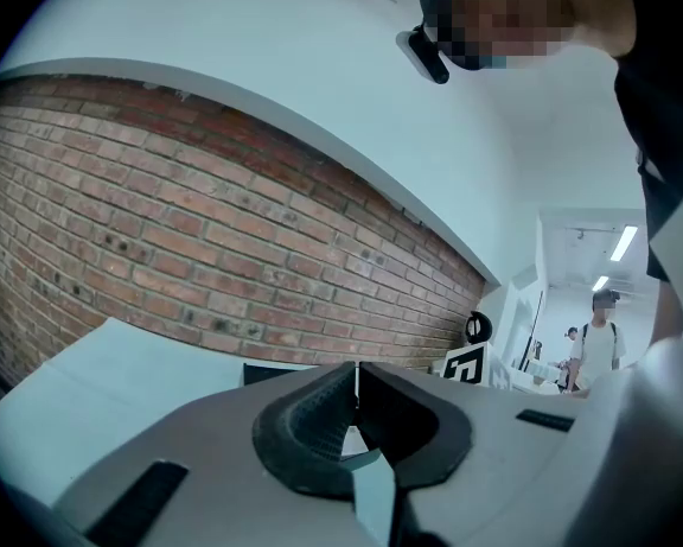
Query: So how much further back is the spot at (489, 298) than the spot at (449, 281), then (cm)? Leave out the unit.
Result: 19.6
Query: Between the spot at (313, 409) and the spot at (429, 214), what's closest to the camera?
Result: spot at (313, 409)
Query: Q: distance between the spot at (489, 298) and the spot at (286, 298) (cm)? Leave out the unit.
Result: 143.1
